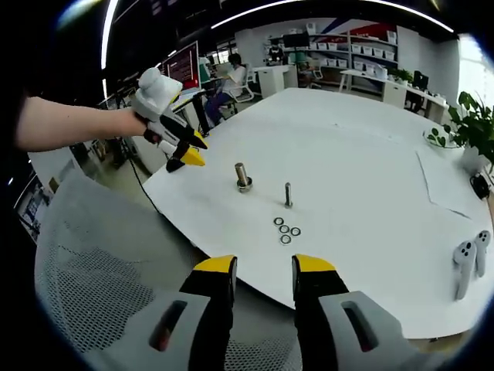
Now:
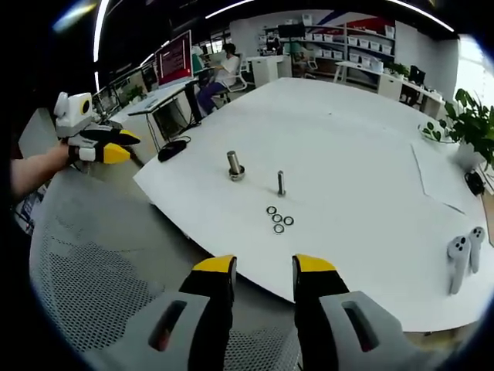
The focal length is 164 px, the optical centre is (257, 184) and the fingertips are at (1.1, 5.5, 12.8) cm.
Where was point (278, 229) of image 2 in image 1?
[285, 239]
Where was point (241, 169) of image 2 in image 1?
[248, 181]
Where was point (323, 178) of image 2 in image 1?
[330, 189]
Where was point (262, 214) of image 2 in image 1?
[270, 225]
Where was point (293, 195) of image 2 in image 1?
[300, 206]
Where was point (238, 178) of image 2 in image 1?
[246, 189]
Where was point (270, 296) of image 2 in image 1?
[274, 304]
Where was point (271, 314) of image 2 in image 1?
[275, 323]
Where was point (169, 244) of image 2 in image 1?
[177, 254]
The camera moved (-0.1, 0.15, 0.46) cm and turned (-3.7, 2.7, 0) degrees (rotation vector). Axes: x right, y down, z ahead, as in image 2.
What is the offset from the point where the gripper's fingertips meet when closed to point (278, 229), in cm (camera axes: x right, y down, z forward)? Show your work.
Match in image 1: (285, 239)
Lens distortion: small
With the camera's turn undone = (285, 239) rotated by (3.7, -2.7, 0) degrees = (277, 227)
Shift in y = 227 - 229 = -2 px, too small to triangulate
Depth ≈ 26.8 cm
Right of the camera ≈ 3.6 cm
Down from the camera ≈ 7.5 cm
Offset = (right, down, depth) - fingertips = (3.6, 7.5, 26.8) - (1.1, 5.5, 12.8) = (2.5, 2.0, 14.0) cm
Would the fingertips close on that exact spot? no
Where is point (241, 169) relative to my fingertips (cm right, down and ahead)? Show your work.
Match in image 1: (248, 181)
Lens distortion: small
With the camera's turn undone = (248, 181) rotated by (3.7, -2.7, 0) degrees = (240, 170)
Shift in x = 240 - 241 = -1 px, too small to triangulate
Depth ≈ 35.7 cm
Right of the camera = (x - centre x) * depth / focal length = (241 - 257) * 35.7 / 164 = -3.5 cm
Down from the camera = (y - centre y) * depth / focal length = (169 - 184) * 35.7 / 164 = -3.3 cm
Offset = (right, down, depth) - fingertips = (-3.5, -3.3, 35.7) - (1.1, 5.5, 12.8) = (-4.6, -8.8, 22.9) cm
Would the fingertips close on that exact spot? no
